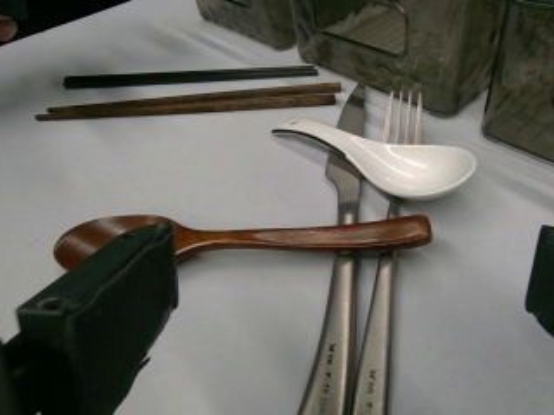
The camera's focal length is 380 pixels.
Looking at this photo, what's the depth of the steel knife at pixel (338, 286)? The steel knife at pixel (338, 286) sits 15.9cm from the camera.
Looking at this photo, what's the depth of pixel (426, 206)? Pixel (426, 206) sits 18.3cm from the camera.
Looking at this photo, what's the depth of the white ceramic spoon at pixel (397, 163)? The white ceramic spoon at pixel (397, 163) sits 19.0cm from the camera.
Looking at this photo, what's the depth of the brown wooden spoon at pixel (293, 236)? The brown wooden spoon at pixel (293, 236) sits 17.1cm from the camera.
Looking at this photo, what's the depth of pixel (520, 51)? Pixel (520, 51) sits 16.6cm from the camera.
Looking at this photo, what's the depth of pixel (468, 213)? Pixel (468, 213) sits 17.5cm from the camera.
